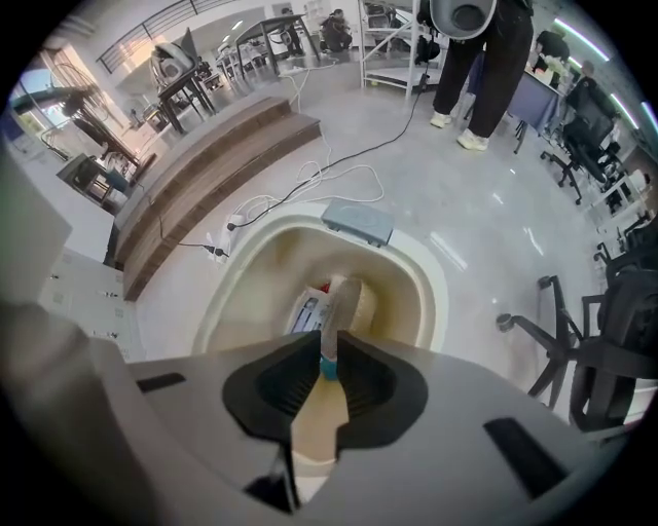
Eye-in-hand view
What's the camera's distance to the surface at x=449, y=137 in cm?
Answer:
72.5
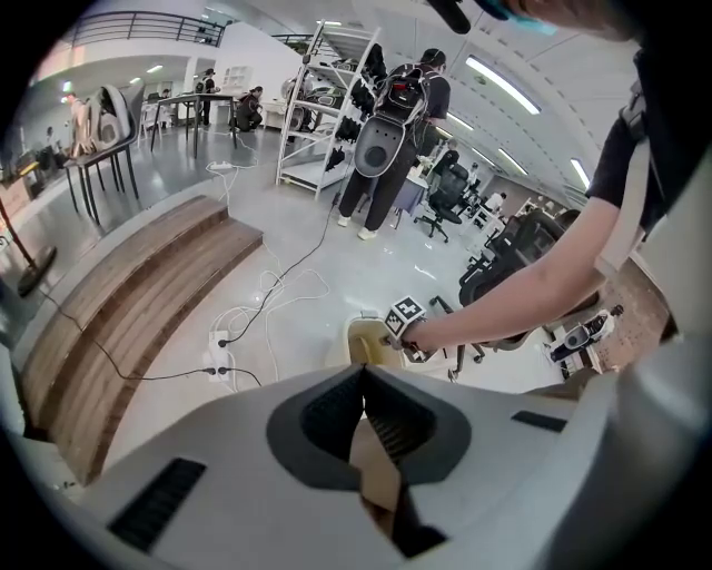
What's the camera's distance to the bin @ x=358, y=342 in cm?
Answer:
70.9
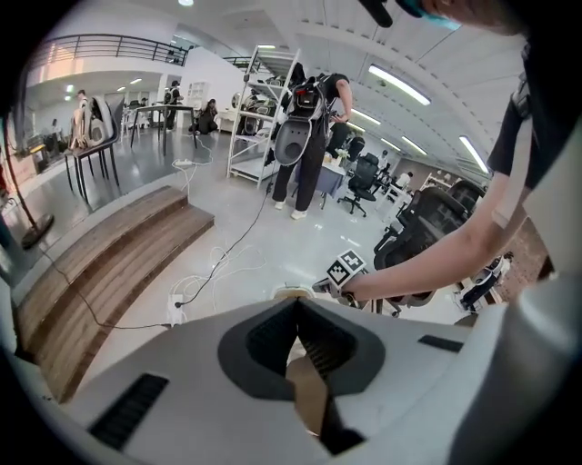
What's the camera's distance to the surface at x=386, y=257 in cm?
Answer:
81.7
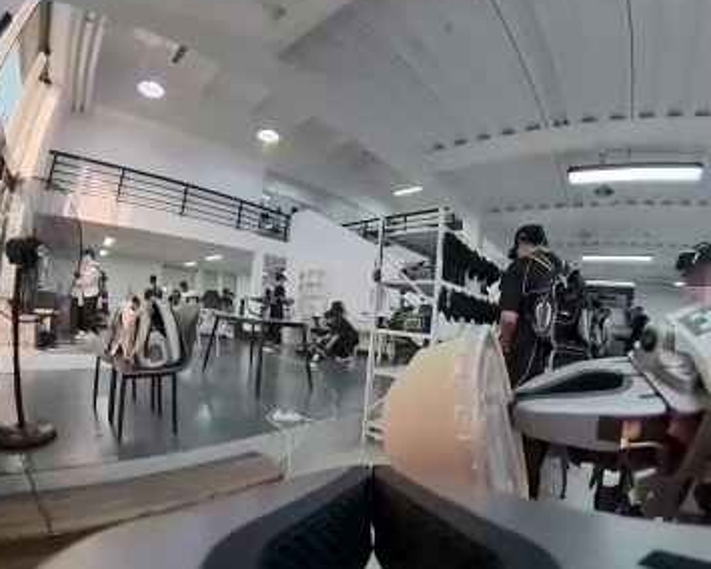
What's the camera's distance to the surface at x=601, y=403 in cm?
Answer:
15.6
